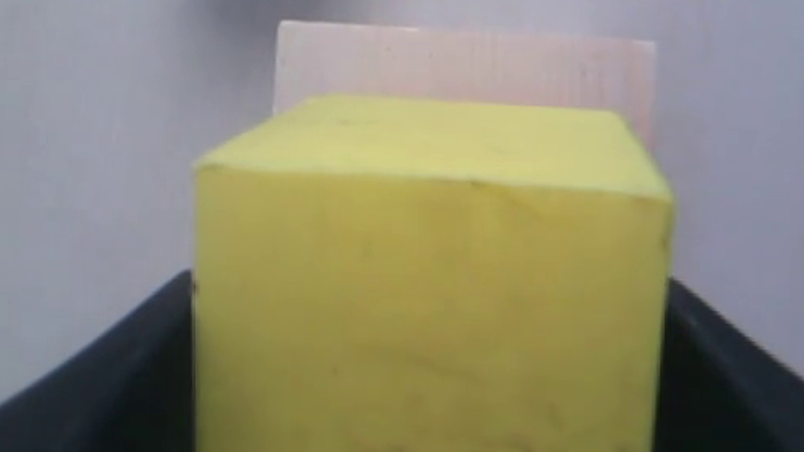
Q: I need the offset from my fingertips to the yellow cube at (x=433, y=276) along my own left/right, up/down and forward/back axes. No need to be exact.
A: left by 1 mm, up by 26 mm and back by 27 mm
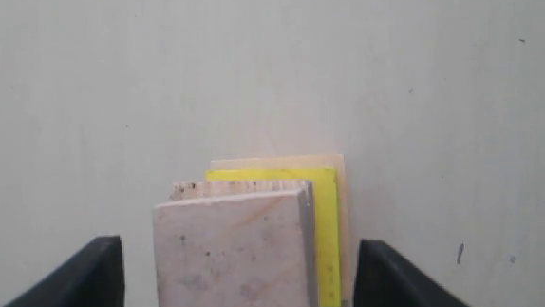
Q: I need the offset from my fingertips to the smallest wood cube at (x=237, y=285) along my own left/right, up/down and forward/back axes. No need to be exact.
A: left by 2 mm, down by 4 mm and forward by 0 mm
